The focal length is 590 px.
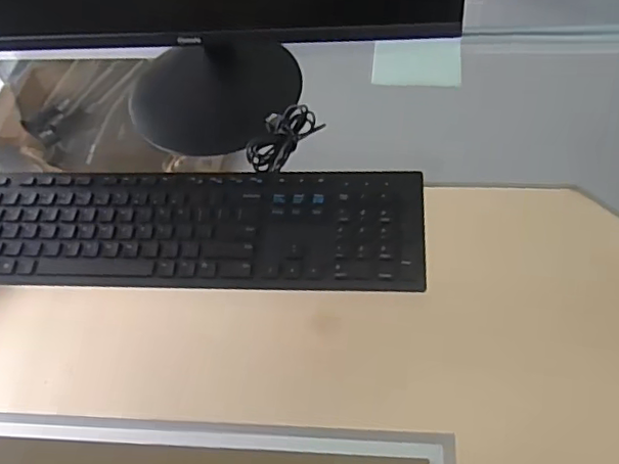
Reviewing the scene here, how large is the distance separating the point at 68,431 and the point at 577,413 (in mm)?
691

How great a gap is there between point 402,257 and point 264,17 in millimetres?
893

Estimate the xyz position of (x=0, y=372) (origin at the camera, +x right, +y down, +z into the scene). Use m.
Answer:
(-0.443, 0.202, 0.867)

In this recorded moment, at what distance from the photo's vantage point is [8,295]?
0.93 metres

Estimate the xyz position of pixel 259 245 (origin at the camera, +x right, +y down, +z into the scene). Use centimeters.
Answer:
(-4.5, 1.2, 53.7)

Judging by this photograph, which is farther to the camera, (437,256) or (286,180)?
(437,256)

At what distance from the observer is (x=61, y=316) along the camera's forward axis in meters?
0.91

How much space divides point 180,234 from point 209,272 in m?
0.05

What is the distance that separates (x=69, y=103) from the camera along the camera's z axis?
5.822 ft

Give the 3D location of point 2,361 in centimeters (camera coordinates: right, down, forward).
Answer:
(-44.6, 18.8, 87.7)

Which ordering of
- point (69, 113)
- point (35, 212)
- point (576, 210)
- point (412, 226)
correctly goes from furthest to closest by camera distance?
point (69, 113) > point (576, 210) > point (35, 212) > point (412, 226)

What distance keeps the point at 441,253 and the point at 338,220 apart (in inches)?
14.39

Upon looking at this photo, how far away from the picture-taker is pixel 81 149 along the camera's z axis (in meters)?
1.75

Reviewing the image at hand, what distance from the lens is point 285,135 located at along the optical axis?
606mm

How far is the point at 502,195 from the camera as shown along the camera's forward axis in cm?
83.3

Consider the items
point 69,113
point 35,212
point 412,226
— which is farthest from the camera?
point 69,113

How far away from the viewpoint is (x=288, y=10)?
124.4 cm

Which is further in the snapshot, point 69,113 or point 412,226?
point 69,113

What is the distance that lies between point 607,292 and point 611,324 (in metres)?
0.04

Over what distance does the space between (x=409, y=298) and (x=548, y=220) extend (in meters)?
0.23

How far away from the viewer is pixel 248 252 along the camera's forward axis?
1.761 feet

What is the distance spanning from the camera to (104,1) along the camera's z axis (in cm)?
108.9

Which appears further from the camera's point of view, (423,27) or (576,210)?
(576,210)
